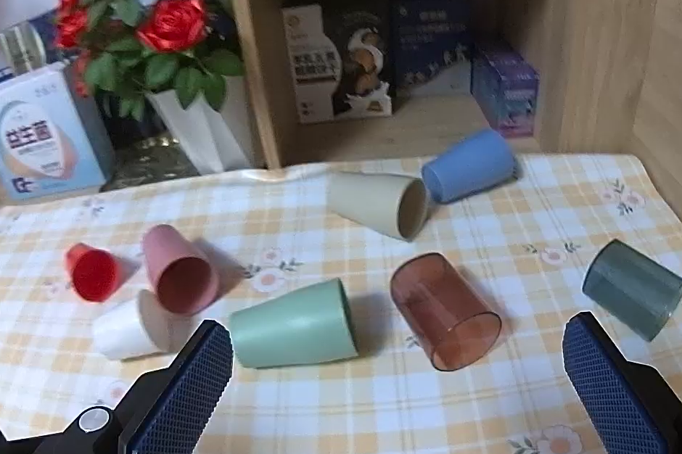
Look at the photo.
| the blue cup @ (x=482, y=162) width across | 66 millimetres. |
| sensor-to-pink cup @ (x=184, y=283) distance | 444 millimetres. |
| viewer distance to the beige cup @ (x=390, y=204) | 474 millimetres. |
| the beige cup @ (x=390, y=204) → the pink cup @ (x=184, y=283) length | 240 millimetres. |
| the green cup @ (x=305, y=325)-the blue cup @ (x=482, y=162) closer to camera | The green cup. |
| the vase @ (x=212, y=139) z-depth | 584 millimetres. |
